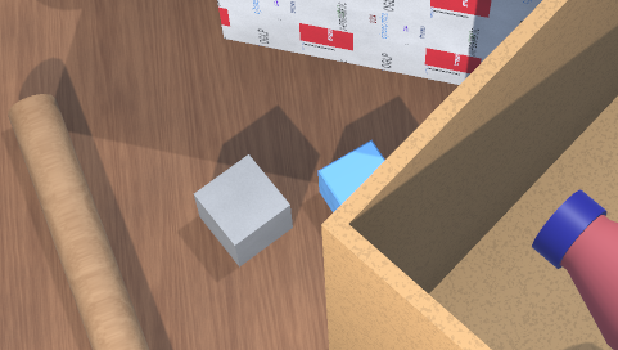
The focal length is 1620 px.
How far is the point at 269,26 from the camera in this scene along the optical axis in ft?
2.629

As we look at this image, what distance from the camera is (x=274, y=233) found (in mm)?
778

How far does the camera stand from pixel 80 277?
759 millimetres

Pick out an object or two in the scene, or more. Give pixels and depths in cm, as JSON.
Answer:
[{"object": "block", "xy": [244, 210], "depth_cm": 76.0}]

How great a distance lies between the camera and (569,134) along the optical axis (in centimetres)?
77.6

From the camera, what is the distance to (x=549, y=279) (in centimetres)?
77.4

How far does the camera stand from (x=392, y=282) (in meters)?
0.550

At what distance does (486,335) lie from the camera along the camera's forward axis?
765 millimetres

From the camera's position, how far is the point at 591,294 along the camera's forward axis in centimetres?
62.5
